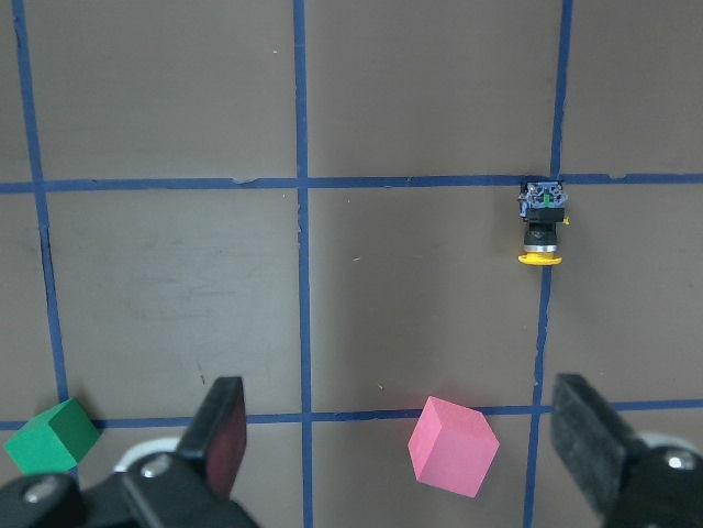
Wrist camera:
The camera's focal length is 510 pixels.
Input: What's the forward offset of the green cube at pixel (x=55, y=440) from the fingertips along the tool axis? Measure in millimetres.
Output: Roughly 264 mm ahead of the tips.
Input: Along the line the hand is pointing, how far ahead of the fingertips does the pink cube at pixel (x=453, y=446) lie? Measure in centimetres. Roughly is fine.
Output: 28 cm.
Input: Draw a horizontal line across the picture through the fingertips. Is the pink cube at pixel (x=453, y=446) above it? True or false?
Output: False.
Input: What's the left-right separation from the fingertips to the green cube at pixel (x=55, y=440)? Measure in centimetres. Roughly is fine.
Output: That's 29 cm left.
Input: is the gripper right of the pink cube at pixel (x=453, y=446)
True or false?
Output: false
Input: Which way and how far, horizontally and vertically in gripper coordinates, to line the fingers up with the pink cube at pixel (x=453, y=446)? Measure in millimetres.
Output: The gripper should go 66 mm right and 188 mm down.
